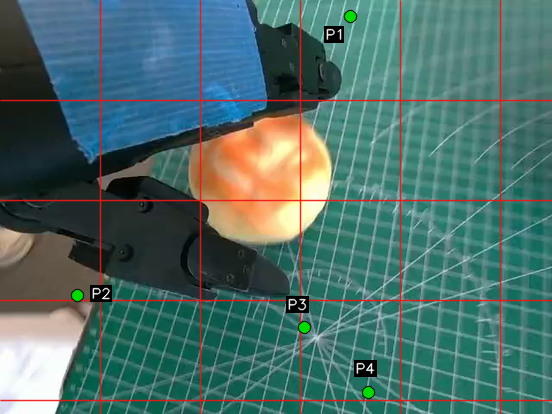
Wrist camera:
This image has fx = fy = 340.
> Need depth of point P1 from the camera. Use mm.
242 mm.
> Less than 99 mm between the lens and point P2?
No.
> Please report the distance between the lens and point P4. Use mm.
163 mm.
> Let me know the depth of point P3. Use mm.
177 mm.
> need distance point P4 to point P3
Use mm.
43 mm.
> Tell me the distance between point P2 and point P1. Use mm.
261 mm.
